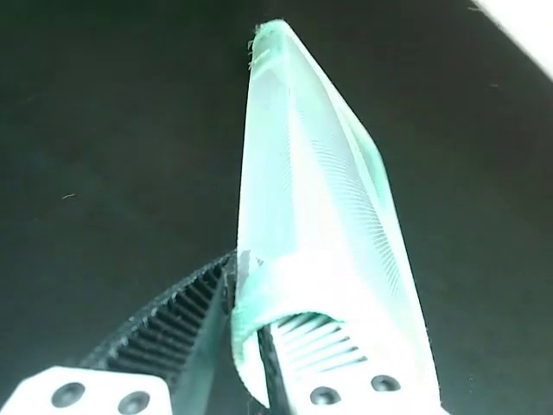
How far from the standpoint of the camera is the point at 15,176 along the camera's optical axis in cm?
21.9

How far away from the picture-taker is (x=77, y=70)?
0.726 ft

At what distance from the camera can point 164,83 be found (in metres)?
0.23

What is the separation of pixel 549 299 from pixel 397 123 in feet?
0.67

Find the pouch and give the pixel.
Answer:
[320,199]

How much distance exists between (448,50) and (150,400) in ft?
0.94

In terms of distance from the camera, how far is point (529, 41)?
286mm

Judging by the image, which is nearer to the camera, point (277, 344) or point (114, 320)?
point (277, 344)

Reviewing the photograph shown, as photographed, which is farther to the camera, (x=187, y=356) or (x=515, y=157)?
(x=515, y=157)

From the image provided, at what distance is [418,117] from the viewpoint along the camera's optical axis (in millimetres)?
273

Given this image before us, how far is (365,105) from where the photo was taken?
0.26 m

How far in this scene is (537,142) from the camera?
29.9 cm

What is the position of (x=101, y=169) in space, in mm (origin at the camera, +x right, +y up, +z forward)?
(-96, 19, 228)

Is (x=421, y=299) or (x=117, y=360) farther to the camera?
(x=421, y=299)

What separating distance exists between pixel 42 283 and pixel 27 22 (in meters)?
0.14

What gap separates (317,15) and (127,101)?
12.9cm

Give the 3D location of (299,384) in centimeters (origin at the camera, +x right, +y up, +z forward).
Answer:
(0.6, -3.6, 7.7)

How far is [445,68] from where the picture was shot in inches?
10.77
